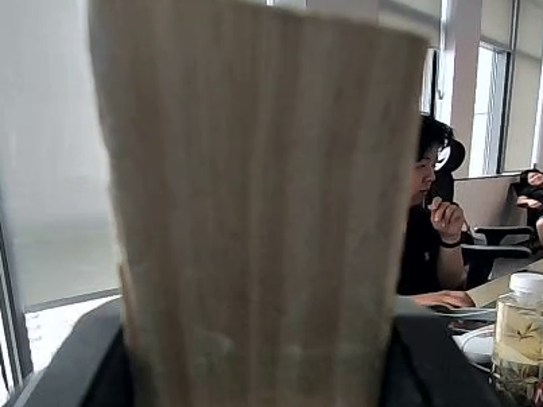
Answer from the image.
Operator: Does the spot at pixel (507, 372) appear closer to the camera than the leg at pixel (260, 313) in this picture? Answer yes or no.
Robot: No
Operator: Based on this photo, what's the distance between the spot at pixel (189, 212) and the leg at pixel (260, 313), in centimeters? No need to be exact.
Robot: Roughly 2 cm in a straight line.
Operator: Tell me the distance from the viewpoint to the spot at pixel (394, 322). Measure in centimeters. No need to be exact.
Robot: 7 cm or so.
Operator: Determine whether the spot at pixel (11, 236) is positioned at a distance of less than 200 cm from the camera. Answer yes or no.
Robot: Yes
